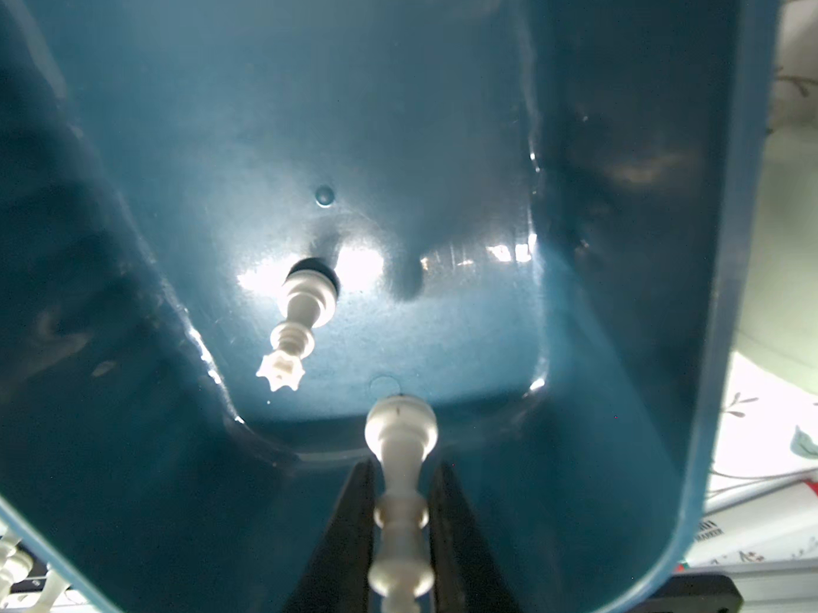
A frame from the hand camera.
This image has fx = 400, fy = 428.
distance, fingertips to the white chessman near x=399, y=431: 0.5 inches
